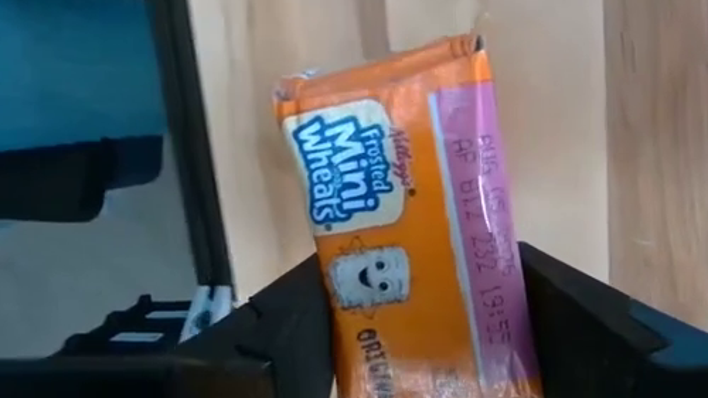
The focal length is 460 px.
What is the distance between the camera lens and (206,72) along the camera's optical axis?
0.227m

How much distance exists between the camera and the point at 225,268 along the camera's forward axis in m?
0.249

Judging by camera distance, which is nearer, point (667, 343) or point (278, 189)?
point (667, 343)

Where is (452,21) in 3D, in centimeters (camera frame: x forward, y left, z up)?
(19.0, -4.2, 7.5)

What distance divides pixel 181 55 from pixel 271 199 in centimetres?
8.2

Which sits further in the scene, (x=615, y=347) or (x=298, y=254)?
(x=298, y=254)

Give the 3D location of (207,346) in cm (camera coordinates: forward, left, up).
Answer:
(6.4, 1.9, -2.0)

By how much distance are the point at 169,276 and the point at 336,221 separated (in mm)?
1302

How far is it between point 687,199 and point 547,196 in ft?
0.183

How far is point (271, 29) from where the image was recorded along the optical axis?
8.38 inches

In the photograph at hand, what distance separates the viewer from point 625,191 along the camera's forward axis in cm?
18.5

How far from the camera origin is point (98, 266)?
1328mm

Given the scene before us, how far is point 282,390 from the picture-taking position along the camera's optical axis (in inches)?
2.59

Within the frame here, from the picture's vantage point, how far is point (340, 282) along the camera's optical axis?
0.291 ft

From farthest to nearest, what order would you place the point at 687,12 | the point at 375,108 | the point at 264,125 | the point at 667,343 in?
the point at 264,125, the point at 687,12, the point at 375,108, the point at 667,343

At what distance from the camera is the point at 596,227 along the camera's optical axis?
0.192 m

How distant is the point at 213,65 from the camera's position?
8.86 inches

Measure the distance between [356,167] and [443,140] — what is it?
1.7 cm

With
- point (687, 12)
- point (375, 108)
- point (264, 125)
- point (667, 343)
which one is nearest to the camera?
point (667, 343)

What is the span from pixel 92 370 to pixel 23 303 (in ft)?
5.608

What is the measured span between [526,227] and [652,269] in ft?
0.183

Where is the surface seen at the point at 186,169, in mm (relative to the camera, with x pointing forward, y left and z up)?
(241, 85, 15)

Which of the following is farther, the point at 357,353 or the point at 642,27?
the point at 642,27
